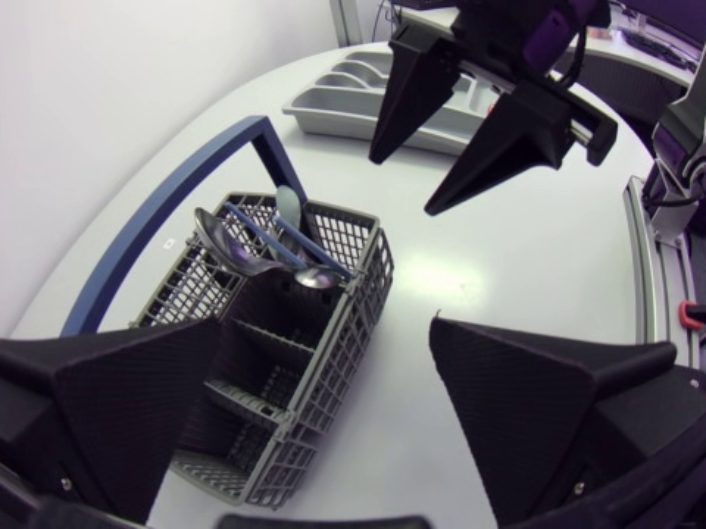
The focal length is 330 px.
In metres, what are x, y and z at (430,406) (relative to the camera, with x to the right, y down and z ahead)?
(0.070, 0.126, 0.272)

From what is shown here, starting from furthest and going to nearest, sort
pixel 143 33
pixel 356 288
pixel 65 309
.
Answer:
pixel 143 33 > pixel 65 309 > pixel 356 288

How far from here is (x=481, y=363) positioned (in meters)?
0.078

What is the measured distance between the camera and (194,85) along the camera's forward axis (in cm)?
66.4

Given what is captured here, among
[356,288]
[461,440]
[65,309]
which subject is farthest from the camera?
[65,309]

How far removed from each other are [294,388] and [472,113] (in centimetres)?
44.7

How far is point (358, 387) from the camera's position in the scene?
0.958ft

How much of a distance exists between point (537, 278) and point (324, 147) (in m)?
0.372

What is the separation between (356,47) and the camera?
2.604ft

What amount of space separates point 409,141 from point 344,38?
59.9cm

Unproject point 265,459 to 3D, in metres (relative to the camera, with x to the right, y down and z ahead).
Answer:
(-0.045, 0.108, 0.156)

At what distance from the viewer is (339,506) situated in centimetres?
22.9

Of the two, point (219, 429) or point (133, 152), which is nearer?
point (219, 429)

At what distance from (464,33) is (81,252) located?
2.168 ft

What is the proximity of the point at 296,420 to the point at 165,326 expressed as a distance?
4.90 inches

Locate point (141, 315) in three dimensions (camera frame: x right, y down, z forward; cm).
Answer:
(-16.3, 4.3, 22.0)

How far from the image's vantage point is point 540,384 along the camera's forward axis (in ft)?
0.180

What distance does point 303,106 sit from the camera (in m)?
0.537

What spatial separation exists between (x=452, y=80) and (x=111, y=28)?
26.99 inches

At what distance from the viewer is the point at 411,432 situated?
0.857 feet

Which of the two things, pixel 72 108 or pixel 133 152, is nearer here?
pixel 72 108

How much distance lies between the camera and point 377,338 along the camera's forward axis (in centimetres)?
31.9

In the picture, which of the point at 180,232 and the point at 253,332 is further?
the point at 180,232
